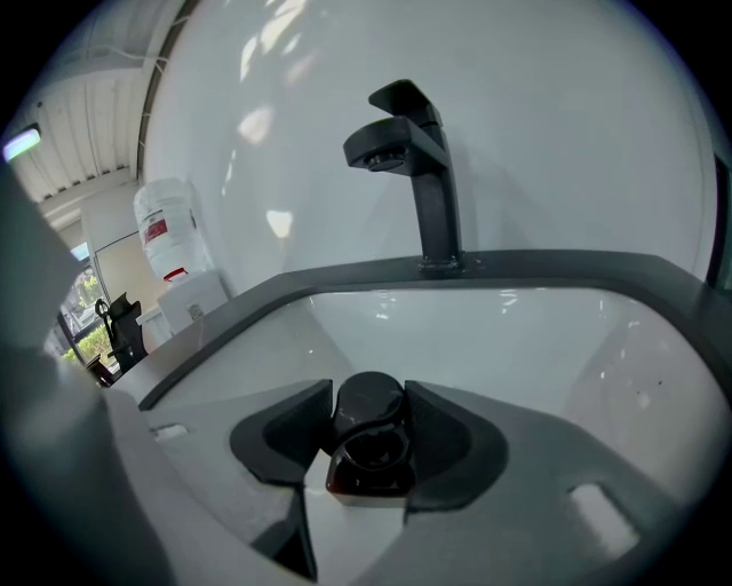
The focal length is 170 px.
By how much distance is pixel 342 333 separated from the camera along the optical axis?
0.235 metres

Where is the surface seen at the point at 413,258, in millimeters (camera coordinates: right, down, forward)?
(73, -53, 262)

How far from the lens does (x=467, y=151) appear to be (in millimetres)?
170

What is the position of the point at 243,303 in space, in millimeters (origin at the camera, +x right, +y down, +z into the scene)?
(-200, 19, 244)

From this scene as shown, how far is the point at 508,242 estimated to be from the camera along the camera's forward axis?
19.8cm

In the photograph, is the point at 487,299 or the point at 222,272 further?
the point at 222,272

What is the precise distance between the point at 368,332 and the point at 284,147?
0.381m

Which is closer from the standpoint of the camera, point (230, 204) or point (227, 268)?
point (230, 204)

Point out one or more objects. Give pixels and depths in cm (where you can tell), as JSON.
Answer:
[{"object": "dark bottle", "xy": [370, 441]}, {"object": "black faucet", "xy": [418, 172], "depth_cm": 13.5}]

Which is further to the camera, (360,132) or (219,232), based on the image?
(219,232)

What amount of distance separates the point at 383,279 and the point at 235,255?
0.571 meters

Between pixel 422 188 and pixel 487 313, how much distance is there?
0.139 meters

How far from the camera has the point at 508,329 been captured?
0.137 meters

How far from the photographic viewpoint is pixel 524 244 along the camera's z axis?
0.619 ft

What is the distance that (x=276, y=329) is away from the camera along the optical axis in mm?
219

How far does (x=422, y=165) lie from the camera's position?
116 millimetres

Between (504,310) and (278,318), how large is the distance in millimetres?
272

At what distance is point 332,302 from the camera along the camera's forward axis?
0.235 metres
